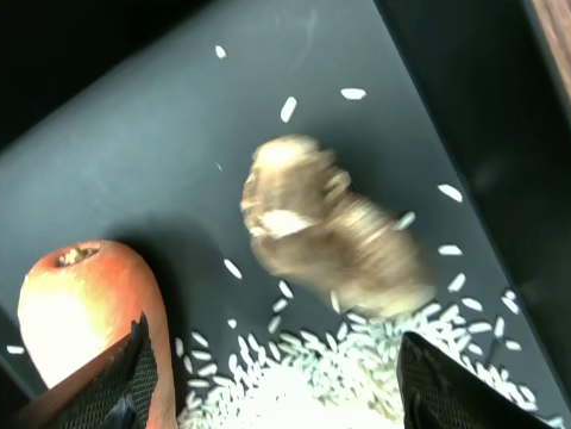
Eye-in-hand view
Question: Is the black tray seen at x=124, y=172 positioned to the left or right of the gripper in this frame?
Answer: left

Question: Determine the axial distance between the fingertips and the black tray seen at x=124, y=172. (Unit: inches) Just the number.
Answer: 1.5

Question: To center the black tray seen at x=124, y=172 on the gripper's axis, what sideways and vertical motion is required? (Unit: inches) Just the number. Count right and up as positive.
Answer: -1.8, 1.3

